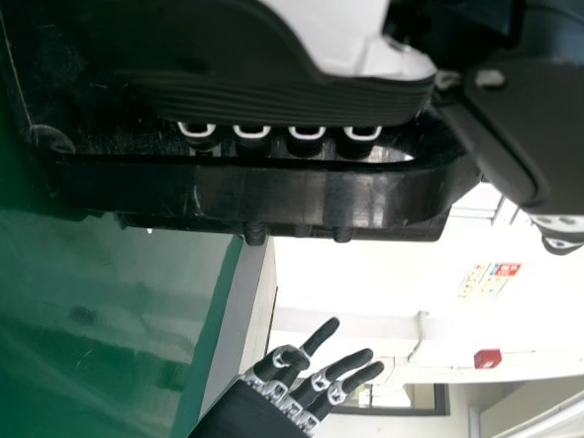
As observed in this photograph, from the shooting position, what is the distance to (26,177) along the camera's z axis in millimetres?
201

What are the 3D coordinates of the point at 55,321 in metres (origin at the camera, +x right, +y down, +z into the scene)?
(-0.171, 0.076, 0.240)

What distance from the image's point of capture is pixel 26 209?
0.204m

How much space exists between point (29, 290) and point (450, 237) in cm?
85.2

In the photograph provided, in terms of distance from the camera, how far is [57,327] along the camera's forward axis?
0.794ft

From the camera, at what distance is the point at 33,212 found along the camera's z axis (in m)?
0.211

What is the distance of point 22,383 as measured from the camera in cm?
19.9

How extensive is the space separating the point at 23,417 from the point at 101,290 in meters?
0.133

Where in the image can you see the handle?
(283,191)

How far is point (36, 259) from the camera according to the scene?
8.55 inches

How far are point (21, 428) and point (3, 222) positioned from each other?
139 mm

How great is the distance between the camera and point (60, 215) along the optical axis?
24.2 centimetres

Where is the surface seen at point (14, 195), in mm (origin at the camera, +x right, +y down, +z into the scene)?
(-166, -13, 192)

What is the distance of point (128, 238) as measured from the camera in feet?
1.161
